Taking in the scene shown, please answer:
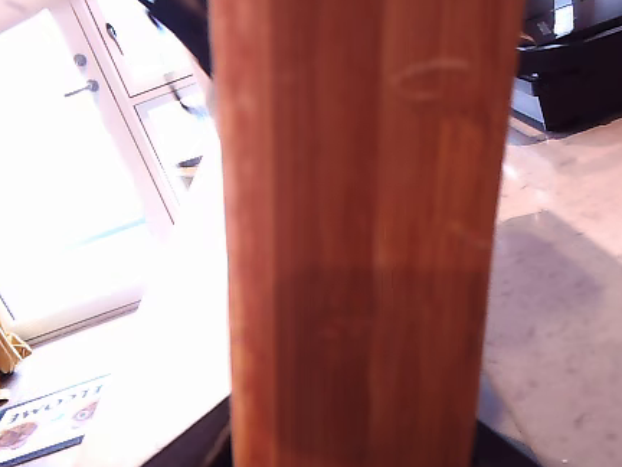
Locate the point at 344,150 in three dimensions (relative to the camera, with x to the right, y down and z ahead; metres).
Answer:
(0.004, -0.011, 0.084)

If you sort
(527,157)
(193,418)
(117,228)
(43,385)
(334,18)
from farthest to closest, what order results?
(117,228) > (43,385) > (527,157) > (193,418) > (334,18)

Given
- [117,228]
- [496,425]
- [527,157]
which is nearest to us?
[496,425]

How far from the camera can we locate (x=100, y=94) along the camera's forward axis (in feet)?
8.683

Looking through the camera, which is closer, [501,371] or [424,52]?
[424,52]

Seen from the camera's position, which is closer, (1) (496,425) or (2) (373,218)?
(2) (373,218)

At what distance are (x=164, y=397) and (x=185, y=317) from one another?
0.114m

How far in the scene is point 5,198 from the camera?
2774mm

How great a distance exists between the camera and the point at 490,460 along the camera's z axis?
3.85 inches

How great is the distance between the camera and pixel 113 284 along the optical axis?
116.92 inches

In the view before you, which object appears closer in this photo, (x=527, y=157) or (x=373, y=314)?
(x=373, y=314)

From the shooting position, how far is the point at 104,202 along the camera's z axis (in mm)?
2837

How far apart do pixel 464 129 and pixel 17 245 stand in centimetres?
305.7

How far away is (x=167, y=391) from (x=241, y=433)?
1.139 ft

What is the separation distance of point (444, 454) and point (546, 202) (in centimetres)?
43.4

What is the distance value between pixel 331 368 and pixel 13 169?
2.919 metres

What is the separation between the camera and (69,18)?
2.542m

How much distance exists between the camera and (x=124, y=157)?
273.5cm

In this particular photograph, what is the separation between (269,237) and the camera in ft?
0.286

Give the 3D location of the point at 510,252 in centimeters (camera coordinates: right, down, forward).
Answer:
(13.6, 1.3, 44.4)

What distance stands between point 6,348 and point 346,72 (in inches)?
115.93

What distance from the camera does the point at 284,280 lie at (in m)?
0.089

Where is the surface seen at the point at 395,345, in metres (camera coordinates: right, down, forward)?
(0.012, 0.016, 0.093)
